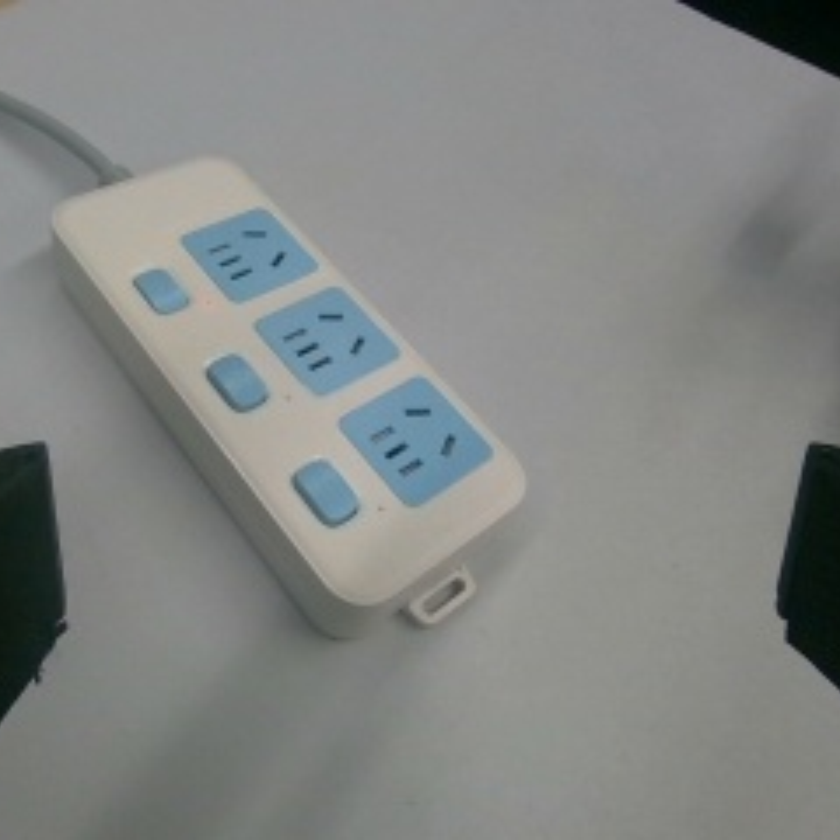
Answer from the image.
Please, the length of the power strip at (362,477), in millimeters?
175mm
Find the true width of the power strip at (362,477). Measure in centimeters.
7.2cm
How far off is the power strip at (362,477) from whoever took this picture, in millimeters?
208mm
